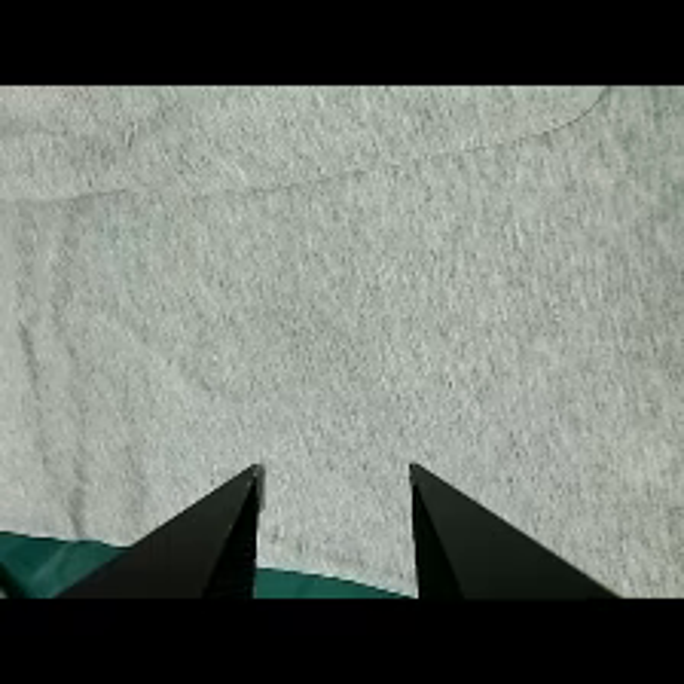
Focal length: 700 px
In this picture, how far from the camera is pixel (x=477, y=487)?
Answer: 286 mm
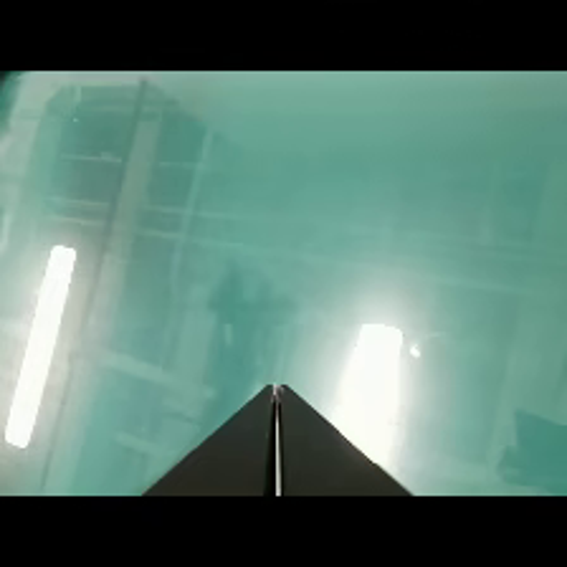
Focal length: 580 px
In this picture, how far from the camera is pixel (x=565, y=279)?
Answer: 334 mm
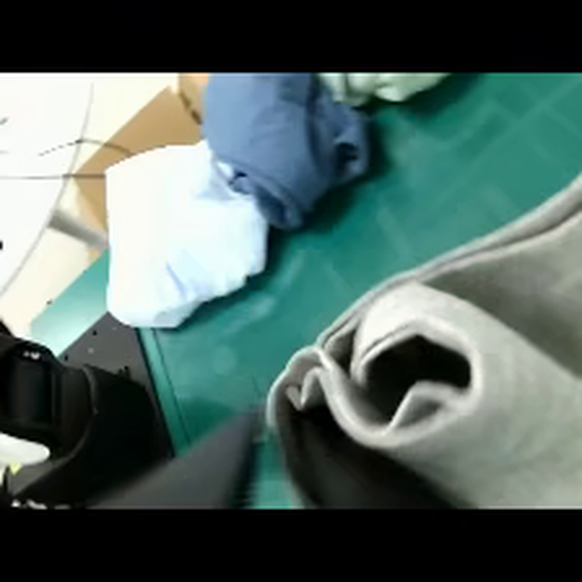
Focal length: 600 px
In this picture, how far from the camera is pixel (x=141, y=339)?
Answer: 634 mm
